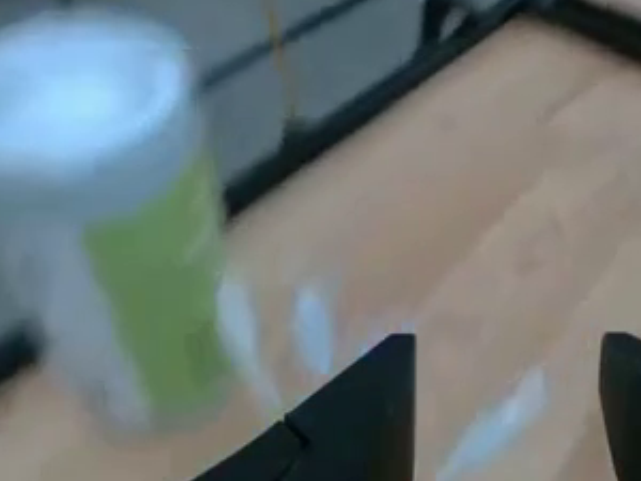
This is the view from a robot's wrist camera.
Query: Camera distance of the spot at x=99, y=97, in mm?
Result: 307
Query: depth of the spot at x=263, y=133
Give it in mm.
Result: 1969
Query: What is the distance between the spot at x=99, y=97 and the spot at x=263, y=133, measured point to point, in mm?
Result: 1680
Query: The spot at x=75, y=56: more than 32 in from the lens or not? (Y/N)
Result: N
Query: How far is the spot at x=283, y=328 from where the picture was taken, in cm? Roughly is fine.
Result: 48
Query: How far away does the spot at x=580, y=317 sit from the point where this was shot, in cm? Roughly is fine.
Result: 47
